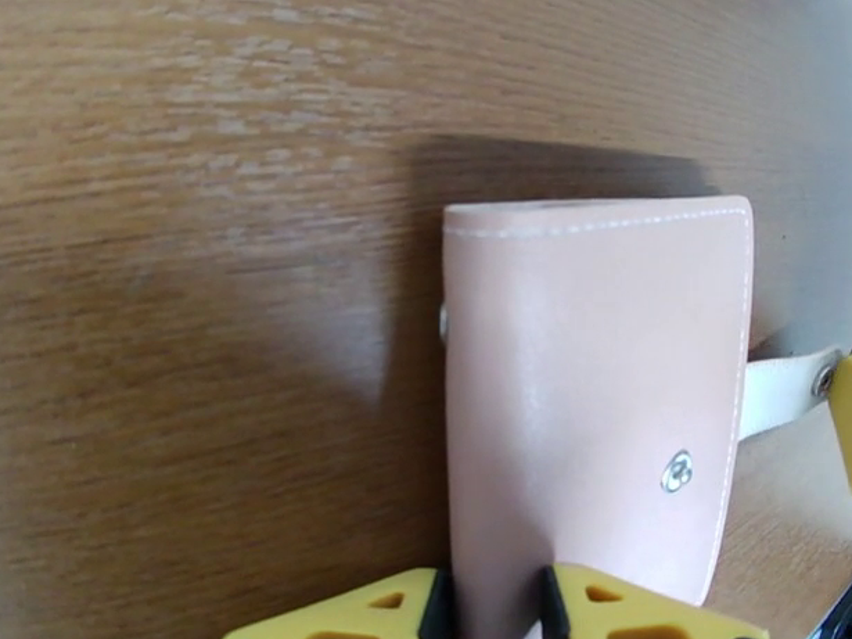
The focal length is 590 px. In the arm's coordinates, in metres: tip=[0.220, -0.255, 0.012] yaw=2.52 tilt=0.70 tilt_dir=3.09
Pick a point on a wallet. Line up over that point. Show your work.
Wallet: pixel (597, 368)
Spot straight below the gripper: (515, 575)
Offset right in the picture ≈ 0.008 m
Offset up in the picture ≈ 0.038 m
Picture right, in the arm's axes = (cos(yaw), sin(yaw)) = (cos(2.52), sin(2.52)) = (-0.813, 0.582)
Picture up, in the arm's axes = (-sin(yaw), cos(yaw)) = (-0.582, -0.813)
Move = offset right · picture right + offset up · picture up = 0.008 · (-0.813, 0.582) + 0.038 · (-0.582, -0.813) = (-0.029, -0.026) m
Goal = tip + move = (0.220, -0.255) + (-0.029, -0.026) = (0.191, -0.281) m
Distance to move = √((-0.029)² + (-0.026)²) = 0.039 m
Lined up already (within 0.02 m)? 0.039 ≥ 0.02, so no
